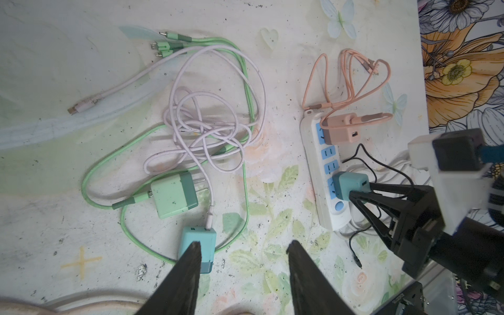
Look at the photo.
Question: In the camera's view, which way, right or left, should the light blue charger near x=210, y=239 be pushed to move it away from the gripper?
Answer: Left.

Question: Treating the image as a 2D array with row 0 at the bottom, is the strip near x=316, y=163 in a higher-numbered row than the light blue charger near x=210, y=239?
Answer: Yes.

Question: When swapping the green charger near x=174, y=197 and the strip near x=316, y=163, which object travels toward the right of the frame: the strip near x=316, y=163 or the green charger near x=174, y=197?
Answer: The green charger.

Question: When shrinking the frame from the right edge only, which survives the crop longest, the strip near x=316, y=163 or the light blue charger near x=210, y=239?
Answer: The light blue charger.

Question: Pulled directly away from the camera, would the green charger near x=174, y=197 lead the way ahead of the strip near x=316, y=163?
Answer: No.

Question: Suppose a sound pulse were emitted from the camera. Which would it hit later, the green charger near x=174, y=197 or the strip near x=316, y=163?
Answer: The strip.

